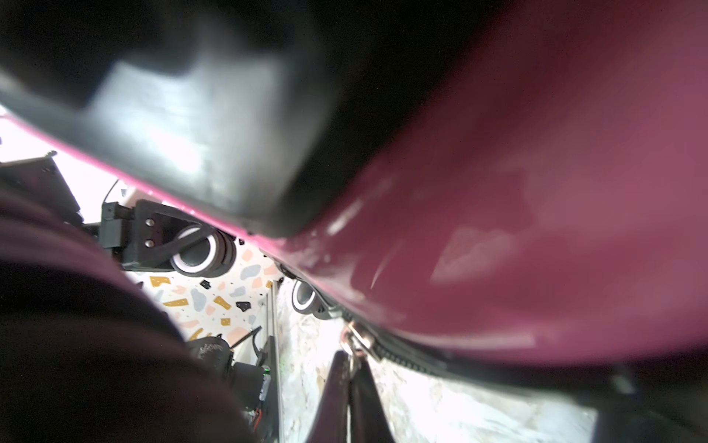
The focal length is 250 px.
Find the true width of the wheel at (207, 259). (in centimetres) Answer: Something like 4.1 centimeters.
